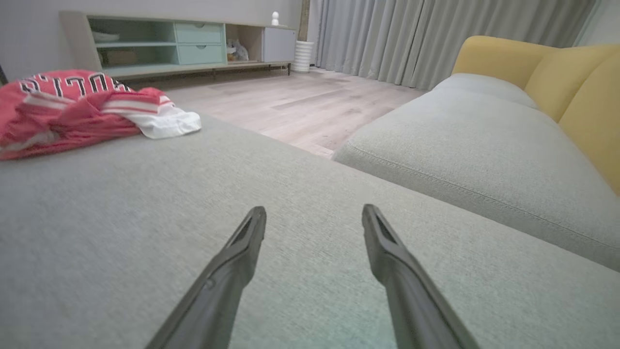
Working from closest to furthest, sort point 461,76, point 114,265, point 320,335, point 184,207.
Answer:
point 320,335 → point 114,265 → point 184,207 → point 461,76

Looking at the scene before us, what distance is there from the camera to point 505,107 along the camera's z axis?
88.1cm

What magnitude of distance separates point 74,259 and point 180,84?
2.349m

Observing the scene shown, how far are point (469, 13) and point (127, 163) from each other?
3.600 metres

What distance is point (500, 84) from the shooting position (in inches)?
63.40

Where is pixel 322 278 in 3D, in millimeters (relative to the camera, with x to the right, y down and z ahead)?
(9, 58, 163)

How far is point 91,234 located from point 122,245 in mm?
31

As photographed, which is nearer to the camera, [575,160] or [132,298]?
[132,298]

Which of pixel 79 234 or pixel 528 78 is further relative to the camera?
pixel 528 78

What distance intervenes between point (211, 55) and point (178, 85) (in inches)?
15.23

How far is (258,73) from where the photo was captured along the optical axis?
280.9 cm

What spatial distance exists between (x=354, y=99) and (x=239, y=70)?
149.5cm

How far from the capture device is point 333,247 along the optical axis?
7.38 inches

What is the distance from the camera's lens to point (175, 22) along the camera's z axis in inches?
66.07

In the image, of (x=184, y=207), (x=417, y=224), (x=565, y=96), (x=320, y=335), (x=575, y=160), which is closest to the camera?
(x=320, y=335)

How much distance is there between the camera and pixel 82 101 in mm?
268

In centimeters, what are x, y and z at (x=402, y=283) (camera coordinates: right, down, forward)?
(2.7, 2.6, 6.9)

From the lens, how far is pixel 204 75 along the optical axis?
2.392 meters

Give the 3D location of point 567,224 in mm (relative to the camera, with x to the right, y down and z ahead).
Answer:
(389, 46, 342)

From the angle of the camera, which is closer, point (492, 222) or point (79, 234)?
point (79, 234)

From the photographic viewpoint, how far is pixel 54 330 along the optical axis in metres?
0.122

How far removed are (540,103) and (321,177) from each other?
174.2cm

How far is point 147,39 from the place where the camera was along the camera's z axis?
181.0cm
